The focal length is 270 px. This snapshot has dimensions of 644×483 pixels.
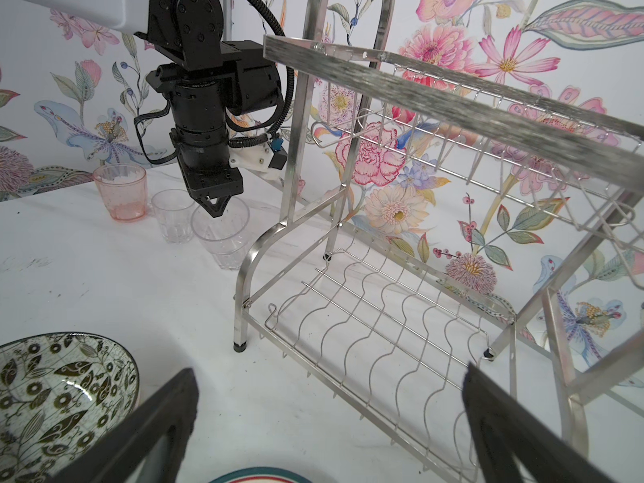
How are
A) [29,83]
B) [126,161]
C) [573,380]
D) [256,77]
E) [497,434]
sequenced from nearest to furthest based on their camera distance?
1. [497,434]
2. [573,380]
3. [256,77]
4. [29,83]
5. [126,161]

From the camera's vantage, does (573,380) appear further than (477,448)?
Yes

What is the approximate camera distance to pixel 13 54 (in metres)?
0.432

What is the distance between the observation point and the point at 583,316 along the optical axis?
0.466m

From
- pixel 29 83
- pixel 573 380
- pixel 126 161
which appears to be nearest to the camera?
pixel 573 380

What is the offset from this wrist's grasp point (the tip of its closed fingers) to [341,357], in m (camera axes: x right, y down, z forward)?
(0.026, 0.104, 0.288)

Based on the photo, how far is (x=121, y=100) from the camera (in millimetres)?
577

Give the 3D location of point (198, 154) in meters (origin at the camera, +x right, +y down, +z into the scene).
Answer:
(-0.146, -0.097, 0.320)

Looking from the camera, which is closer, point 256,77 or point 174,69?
point 174,69

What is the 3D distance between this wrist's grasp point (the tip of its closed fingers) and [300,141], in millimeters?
222

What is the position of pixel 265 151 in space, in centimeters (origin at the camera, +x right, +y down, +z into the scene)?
(-7.9, -11.9, 37.7)

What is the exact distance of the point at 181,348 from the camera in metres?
0.349

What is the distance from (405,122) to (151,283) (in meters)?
0.507

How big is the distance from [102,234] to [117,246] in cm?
4.2

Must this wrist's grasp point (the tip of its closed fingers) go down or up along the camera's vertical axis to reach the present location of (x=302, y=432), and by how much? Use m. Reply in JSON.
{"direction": "down", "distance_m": 0.151}

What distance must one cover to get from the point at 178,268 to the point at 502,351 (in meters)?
0.546

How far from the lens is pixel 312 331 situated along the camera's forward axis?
0.406m

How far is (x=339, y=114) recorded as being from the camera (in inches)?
22.82

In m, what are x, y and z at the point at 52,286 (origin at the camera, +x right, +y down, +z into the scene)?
(-0.362, 0.056, 0.373)

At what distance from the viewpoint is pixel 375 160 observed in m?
0.572

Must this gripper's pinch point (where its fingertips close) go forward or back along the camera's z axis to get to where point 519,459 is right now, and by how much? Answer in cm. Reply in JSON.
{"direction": "back", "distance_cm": 2.6}

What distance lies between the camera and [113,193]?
445mm

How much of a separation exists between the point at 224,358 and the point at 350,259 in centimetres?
28.5

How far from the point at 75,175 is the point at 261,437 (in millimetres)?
632

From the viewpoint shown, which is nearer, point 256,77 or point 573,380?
point 573,380

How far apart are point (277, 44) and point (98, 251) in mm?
437

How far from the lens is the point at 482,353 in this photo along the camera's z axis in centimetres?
44.2
